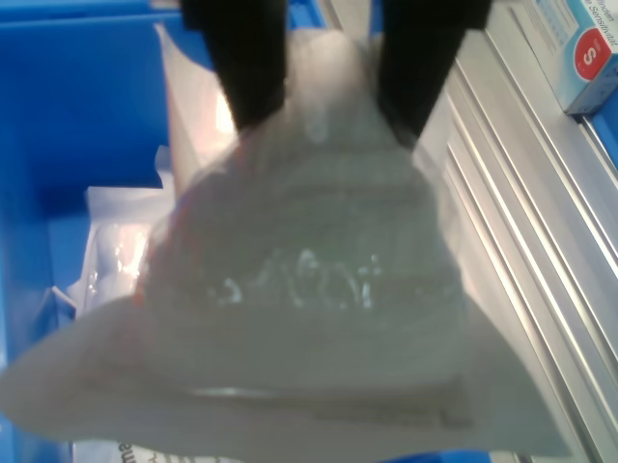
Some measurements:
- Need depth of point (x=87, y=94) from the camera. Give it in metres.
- Around 0.28 metres.
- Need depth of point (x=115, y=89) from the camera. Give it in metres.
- Around 0.29 metres.
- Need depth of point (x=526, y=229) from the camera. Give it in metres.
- Around 0.39 metres.
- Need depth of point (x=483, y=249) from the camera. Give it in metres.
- Around 0.38 metres.
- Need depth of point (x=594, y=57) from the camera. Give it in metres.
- Around 0.42 metres.
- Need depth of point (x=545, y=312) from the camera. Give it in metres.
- Around 0.36 metres.
